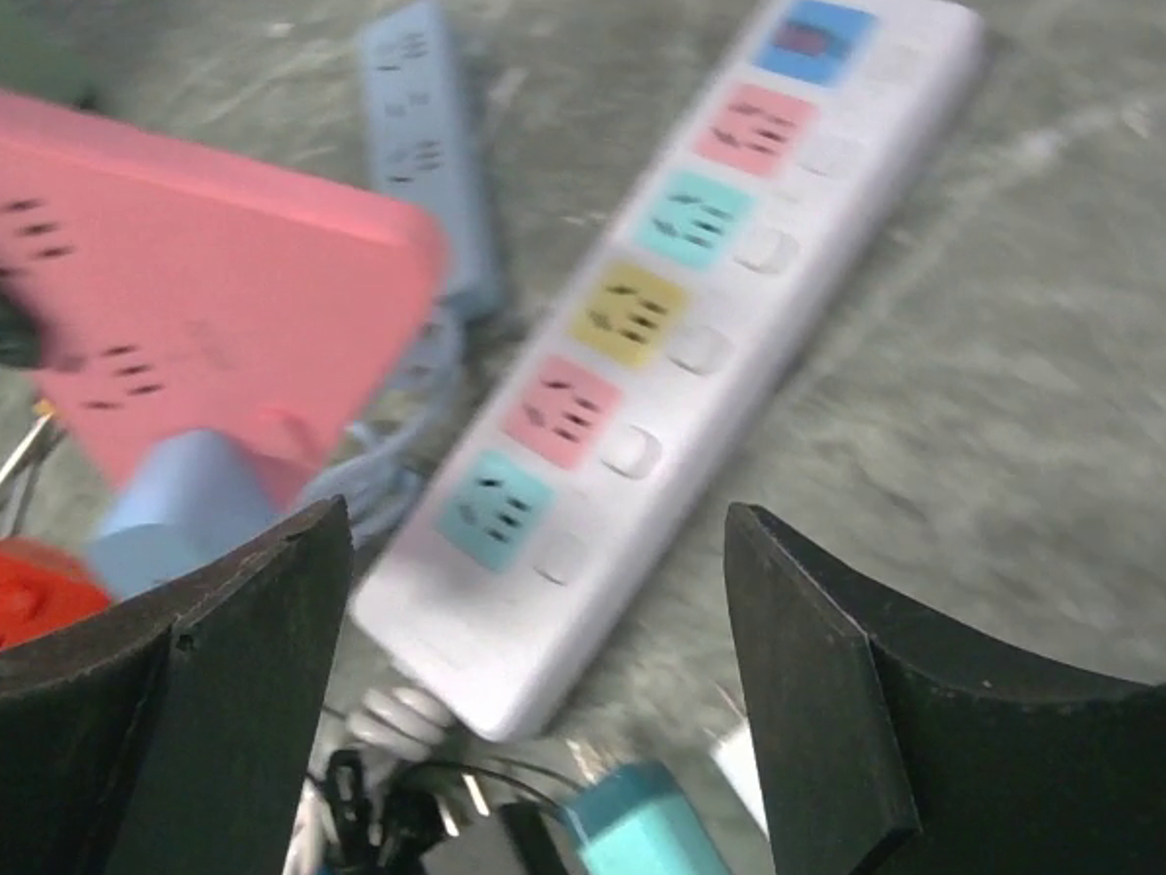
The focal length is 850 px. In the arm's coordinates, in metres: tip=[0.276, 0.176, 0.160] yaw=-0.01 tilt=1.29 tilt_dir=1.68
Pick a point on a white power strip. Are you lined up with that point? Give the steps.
White power strip: pixel (502, 584)
Where the gripper would land if lowered vertically: (731, 640)
Offset right in the picture ~ -0.068 m
Offset up in the picture ~ 0.017 m
Picture right, in the arm's axes = (cos(yaw), sin(yaw)) = (cos(-0.01), sin(-0.01)) = (1.000, -0.010)
Picture up, in the arm's axes = (-sin(yaw), cos(yaw)) = (0.010, 1.000)
Move = offset right * picture right + offset up * picture up = -0.068 * (1.000, -0.010) + 0.017 * (0.010, 1.000) = (-0.068, 0.018) m
Target = tip + move = (0.276, 0.176) + (-0.068, 0.018) = (0.208, 0.194) m
Length of the move = sqrt((-0.068)**2 + 0.018**2) = 0.070 m
Lined up (within 0.02 m)? 0.070 >= 0.02, so no
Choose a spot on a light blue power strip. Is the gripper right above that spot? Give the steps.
Light blue power strip: pixel (420, 137)
Where the gripper would land if lowered vertically: (731, 640)
Offset right in the picture ~ -0.116 m
Offset up in the picture ~ 0.219 m
Picture right, in the arm's axes = (cos(yaw), sin(yaw)) = (cos(-0.01), sin(-0.01)) = (1.000, -0.010)
Picture up, in the arm's axes = (-sin(yaw), cos(yaw)) = (0.010, 1.000)
Move = offset right * picture right + offset up * picture up = -0.116 * (1.000, -0.010) + 0.219 * (0.010, 1.000) = (-0.114, 0.220) m
Target = tip + move = (0.276, 0.176) + (-0.114, 0.220) = (0.162, 0.396) m
Length of the move = sqrt((-0.114)**2 + 0.220**2) = 0.248 m
Lined up (within 0.02 m)? 0.248 >= 0.02, so no
